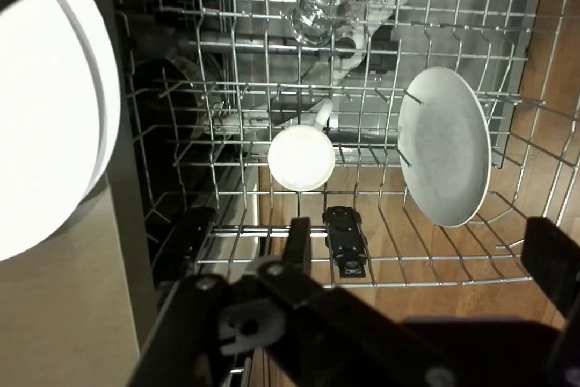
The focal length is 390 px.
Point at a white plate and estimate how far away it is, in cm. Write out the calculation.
Location: (444, 147)
Edge pixels: (432, 68), (456, 225)
Size in pixels = √((456 - 432)² + (225 - 68)²) = 159 px
Actual size ≈ 19.6 cm
Depth = focal length · actual size / size in pixels = 390 · 19.6 / 159 = 48.1 cm
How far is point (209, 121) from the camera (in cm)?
57.6
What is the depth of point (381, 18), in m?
0.538
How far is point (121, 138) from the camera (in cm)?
25.2
